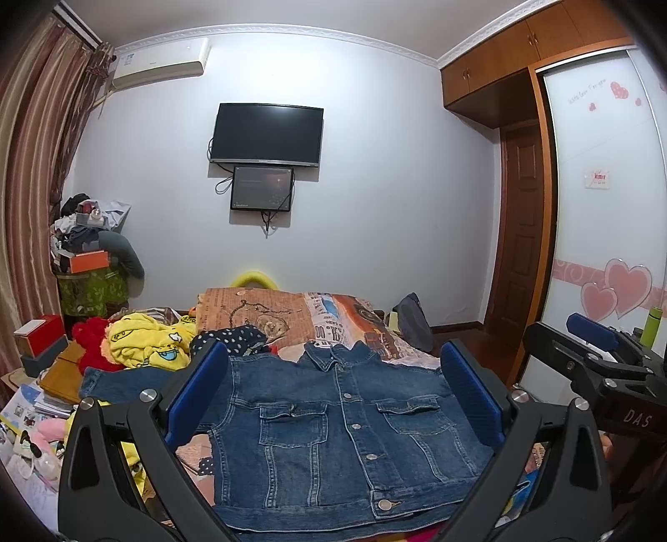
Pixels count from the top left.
farther target (the point at (x=314, y=235), the point at (x=345, y=485)) = point at (x=314, y=235)
farther target (the point at (x=129, y=159), the point at (x=250, y=467)) = point at (x=129, y=159)
the point at (x=264, y=127) / the point at (x=250, y=467) distance (metres) = 1.73
dist the point at (x=183, y=205) to the point at (x=189, y=212) (metres) = 0.07
the point at (x=189, y=212) distance to camera (metres) = 1.51
